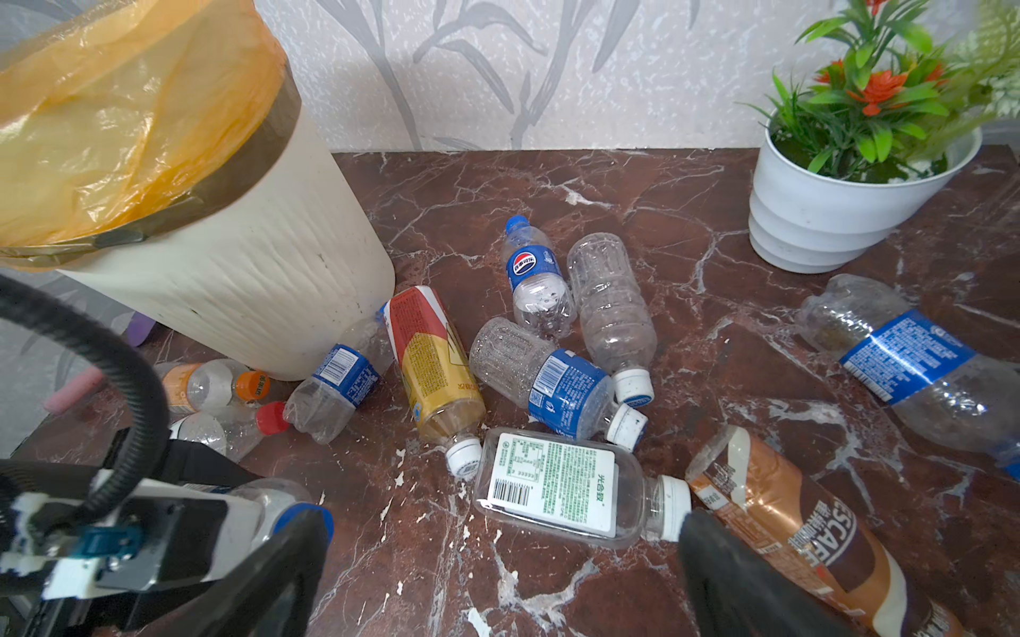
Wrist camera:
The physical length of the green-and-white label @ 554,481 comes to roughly 9 centimetres.
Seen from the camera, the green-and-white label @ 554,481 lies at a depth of 28 centimetres.
